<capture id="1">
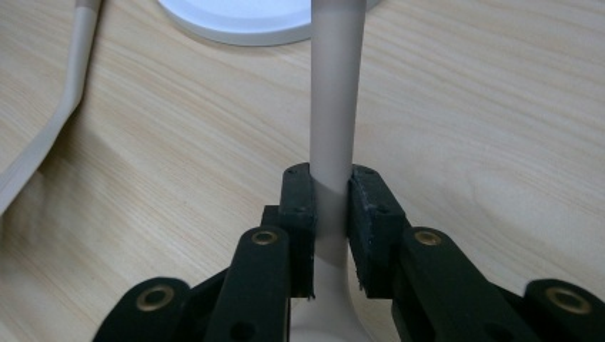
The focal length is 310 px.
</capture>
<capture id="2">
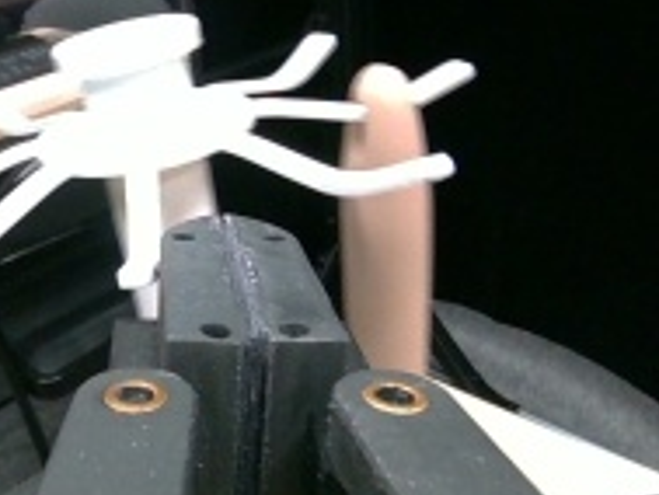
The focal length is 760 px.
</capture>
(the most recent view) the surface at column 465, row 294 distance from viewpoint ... 1698 mm
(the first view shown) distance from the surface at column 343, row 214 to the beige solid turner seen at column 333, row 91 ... 34 mm
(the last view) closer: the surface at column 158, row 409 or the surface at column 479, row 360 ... the surface at column 158, row 409
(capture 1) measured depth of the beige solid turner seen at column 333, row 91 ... 73 mm
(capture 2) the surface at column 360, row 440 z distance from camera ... 72 mm
